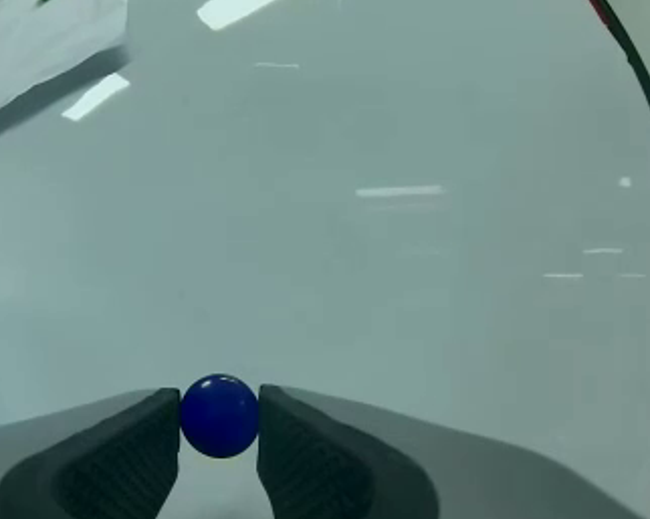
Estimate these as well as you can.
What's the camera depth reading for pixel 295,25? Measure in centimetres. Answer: Close to 18.1 centimeters.
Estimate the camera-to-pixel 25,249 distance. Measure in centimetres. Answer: It's 13.7 centimeters away.
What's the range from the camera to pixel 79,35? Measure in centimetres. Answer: It's roughly 16.4 centimeters from the lens.
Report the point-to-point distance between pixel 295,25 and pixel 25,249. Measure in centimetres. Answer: Close to 24.5 centimeters.
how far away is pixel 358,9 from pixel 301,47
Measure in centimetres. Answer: It's about 5.9 centimeters.
